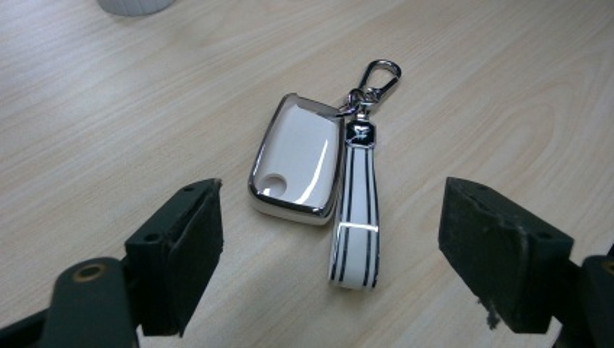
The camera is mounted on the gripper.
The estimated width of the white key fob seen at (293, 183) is 4.1 centimetres.
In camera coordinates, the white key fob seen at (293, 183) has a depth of 14.6 centimetres.
